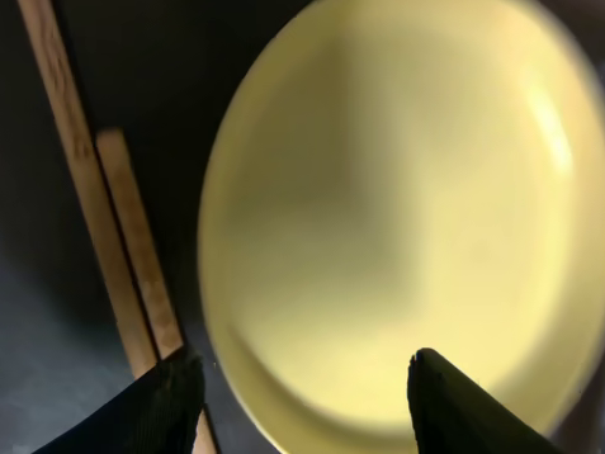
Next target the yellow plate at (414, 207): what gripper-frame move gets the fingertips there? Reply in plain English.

43 mm to the right, 11 mm up and 72 mm forward in the gripper frame.

